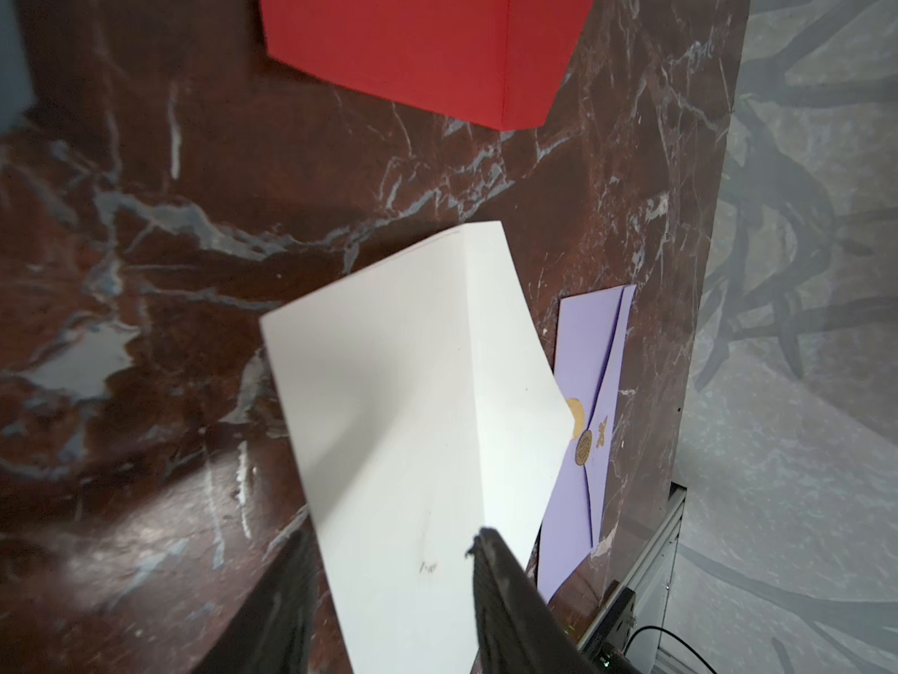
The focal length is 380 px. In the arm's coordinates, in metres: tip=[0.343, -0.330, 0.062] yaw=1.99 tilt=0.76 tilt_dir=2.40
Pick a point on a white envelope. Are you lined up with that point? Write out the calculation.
White envelope: at (413, 379)
Where the gripper would land if it went straight down: (304, 469)
Error right in the picture ~ 0.049 m
Error up in the picture ~ 0.021 m
Picture right, in the arm's axes = (cos(yaw), sin(yaw)) = (cos(1.99), sin(1.99)) = (-0.407, 0.913)
Picture up, in the arm's axes = (-sin(yaw), cos(yaw)) = (-0.913, -0.407)
Move = error right * picture right + error up * picture up = 0.049 * (-0.407, 0.913) + 0.021 * (-0.913, -0.407) = (-0.039, 0.036) m
New position = tip + move = (0.343, -0.330) + (-0.039, 0.036) = (0.304, -0.294) m
Distance to move = sqrt((-0.039)**2 + 0.036**2) = 0.053 m
Lined up (within 0.02 m)? 0.053 >= 0.02, so no
